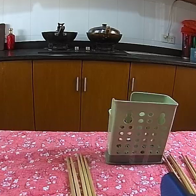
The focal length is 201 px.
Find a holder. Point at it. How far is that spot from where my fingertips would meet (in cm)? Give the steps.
Where the fingertips would meet: at (78, 172), depth ≈ 13.1 cm
Holder: at (140, 132), depth ≈ 39.5 cm
Forward = object depth - fingertip depth = 39.5 - 13.1 = 26.4 cm
Right of the fingertips ≈ 12.5 cm
Down from the fingertips ≈ -0.9 cm
Straight-line distance = sqrt(forward^2 + right^2 + down^2) = sqrt(26.4^2 + 12.5^2 + (-0.9)^2) = 29.2 cm
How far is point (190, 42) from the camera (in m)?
1.843
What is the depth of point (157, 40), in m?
1.986
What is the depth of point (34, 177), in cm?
37.3
